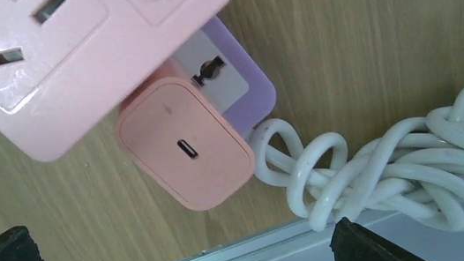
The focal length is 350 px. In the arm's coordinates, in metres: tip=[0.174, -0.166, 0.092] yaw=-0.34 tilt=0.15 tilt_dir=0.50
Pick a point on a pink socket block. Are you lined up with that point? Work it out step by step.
Pink socket block: at (42, 18)
Spot straight below the gripper: (181, 214)
Offset right in the picture: about -0.029 m
Offset up in the picture: about 0.060 m
Picture right, in the arm's axes = (cos(yaw), sin(yaw)) = (cos(-0.34), sin(-0.34)) = (0.943, -0.333)
Picture up, in the arm's axes = (-sin(yaw), cos(yaw)) = (0.333, 0.943)
Move = offset right * picture right + offset up * picture up = -0.029 * (0.943, -0.333) + 0.060 * (0.333, 0.943) = (-0.007, 0.066) m
Target = tip + move = (0.174, -0.166) + (-0.007, 0.066) = (0.167, -0.100) m
Distance to move = sqrt((-0.007)^2 + 0.066^2) = 0.066 m
Lined up (within 0.02 m)? 0.066 >= 0.02, so no
